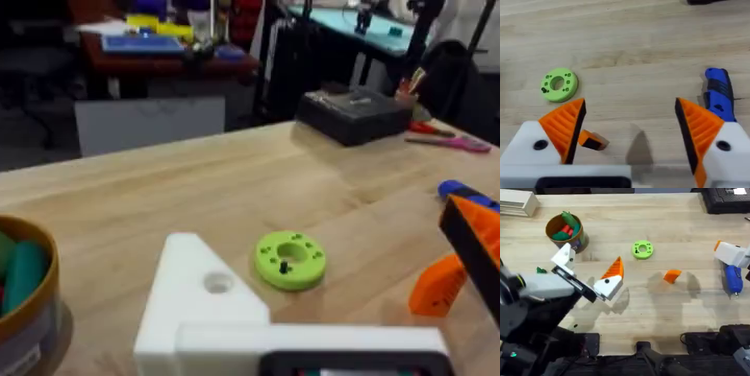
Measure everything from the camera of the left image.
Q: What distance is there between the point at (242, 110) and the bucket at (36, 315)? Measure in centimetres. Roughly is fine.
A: That's roughly 289 cm.
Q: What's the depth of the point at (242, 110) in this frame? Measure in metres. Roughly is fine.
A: Looks like 3.09 m.
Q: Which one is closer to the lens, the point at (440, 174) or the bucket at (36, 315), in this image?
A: It's the bucket at (36, 315).
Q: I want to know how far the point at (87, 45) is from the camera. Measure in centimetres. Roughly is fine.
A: Somewhere near 156 cm.
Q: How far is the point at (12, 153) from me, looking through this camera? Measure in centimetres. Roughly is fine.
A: Roughly 233 cm from the viewpoint.
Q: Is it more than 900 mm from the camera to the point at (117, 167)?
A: No.
